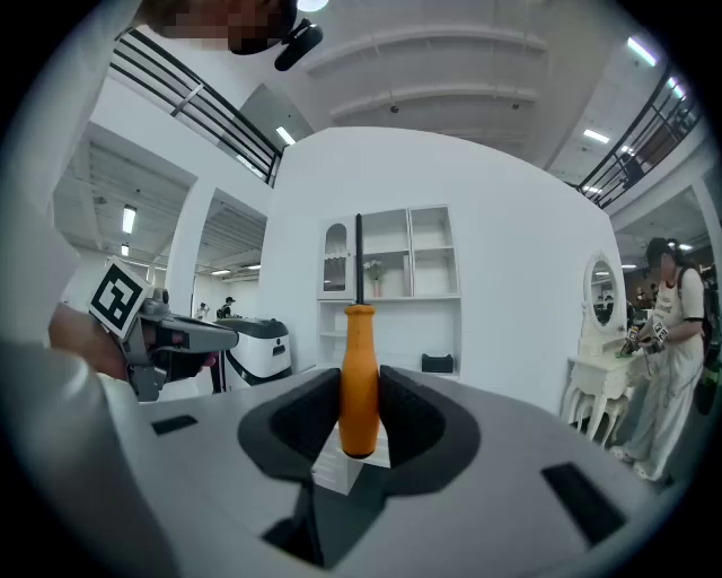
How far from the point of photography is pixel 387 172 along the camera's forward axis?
1454 millimetres

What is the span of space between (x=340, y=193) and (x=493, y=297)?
5.403 feet

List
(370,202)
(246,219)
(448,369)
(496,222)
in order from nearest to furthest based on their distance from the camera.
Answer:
(448,369)
(496,222)
(370,202)
(246,219)

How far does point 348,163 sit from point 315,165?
488mm

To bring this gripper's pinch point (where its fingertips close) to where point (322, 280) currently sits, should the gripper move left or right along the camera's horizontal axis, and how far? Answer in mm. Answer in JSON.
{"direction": "left", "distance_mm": 271}

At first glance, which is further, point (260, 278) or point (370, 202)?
point (260, 278)

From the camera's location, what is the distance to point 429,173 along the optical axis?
1.312 m

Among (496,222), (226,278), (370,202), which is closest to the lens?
(496,222)

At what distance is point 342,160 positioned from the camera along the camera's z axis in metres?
1.685

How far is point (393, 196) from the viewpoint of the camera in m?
1.395

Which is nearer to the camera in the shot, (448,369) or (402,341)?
(448,369)

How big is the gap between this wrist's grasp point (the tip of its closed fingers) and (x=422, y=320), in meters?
1.218

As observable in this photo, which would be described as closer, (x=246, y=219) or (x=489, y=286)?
(x=489, y=286)

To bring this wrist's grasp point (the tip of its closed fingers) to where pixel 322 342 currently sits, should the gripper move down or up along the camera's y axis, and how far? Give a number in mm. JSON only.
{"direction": "down", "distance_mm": 372}

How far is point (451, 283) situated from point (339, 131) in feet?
7.830

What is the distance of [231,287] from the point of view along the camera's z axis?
480.9 centimetres

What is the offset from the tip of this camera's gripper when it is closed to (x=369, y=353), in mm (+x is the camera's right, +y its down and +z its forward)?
(14, -9, 1)

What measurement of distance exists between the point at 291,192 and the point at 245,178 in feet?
2.009

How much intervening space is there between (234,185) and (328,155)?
1.187m

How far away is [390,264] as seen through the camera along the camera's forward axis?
1342 millimetres

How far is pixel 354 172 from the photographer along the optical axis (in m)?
1.590

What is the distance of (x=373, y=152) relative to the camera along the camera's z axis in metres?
1.552

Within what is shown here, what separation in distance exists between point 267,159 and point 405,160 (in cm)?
215.2

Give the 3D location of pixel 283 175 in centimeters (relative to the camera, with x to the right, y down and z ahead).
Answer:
(-106.9, -157.4, 205.2)

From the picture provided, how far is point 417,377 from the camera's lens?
87 millimetres

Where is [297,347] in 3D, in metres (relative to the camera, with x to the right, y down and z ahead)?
(-0.599, 0.587, 1.546)

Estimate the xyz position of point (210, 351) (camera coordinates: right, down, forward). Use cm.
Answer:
(-18.9, 8.3, 16.8)
